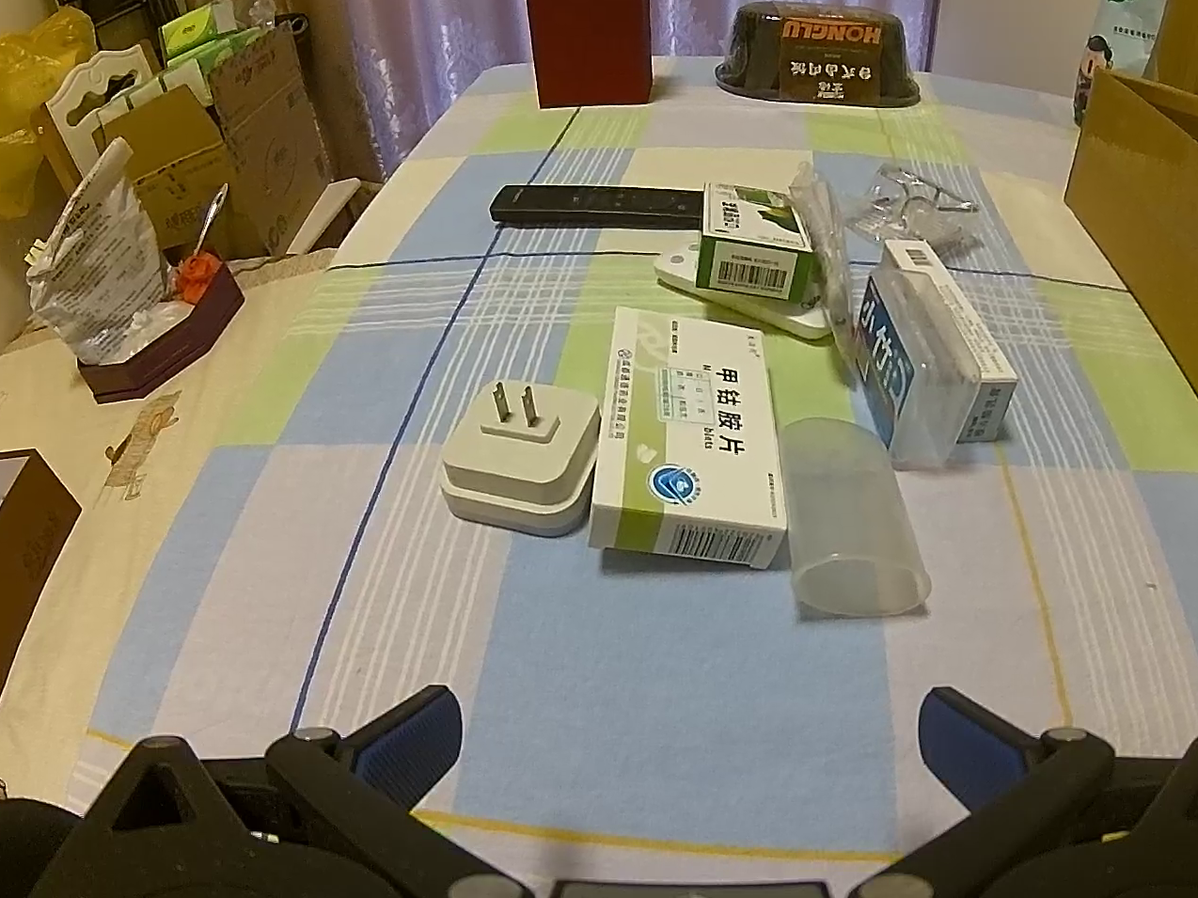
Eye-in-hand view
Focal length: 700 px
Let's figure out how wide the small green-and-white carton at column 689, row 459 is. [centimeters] 6.9
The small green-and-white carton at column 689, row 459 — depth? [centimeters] 26.4
